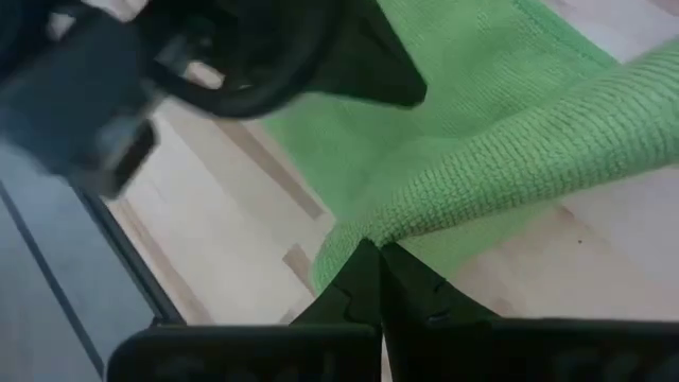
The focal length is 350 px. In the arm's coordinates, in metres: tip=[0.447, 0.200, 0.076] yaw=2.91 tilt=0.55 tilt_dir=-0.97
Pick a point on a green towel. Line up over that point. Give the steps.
Green towel: pixel (543, 121)
Going straight down, the gripper lands at: (425, 226)
Offset right in the image ≈ 0.051 m
Offset up in the image ≈ 0.042 m
Image right, in the arm's axes = (cos(yaw), sin(yaw)) = (cos(2.91), sin(2.91)) = (-0.973, 0.230)
Image up, in the arm's axes = (-sin(yaw), cos(yaw)) = (-0.230, -0.973)
Move = offset right × image right + offset up × image up = 0.051 × (-0.973, 0.230) + 0.042 × (-0.230, -0.973) = (-0.059, -0.029) m
New position = tip + move = (0.447, 0.200) + (-0.059, -0.029) = (0.388, 0.171) m
Distance to move = √((-0.059)² + (-0.029)²) = 0.066 m
Lined up before moving (within 0.02 m)? 0.066 ≥ 0.02, so no
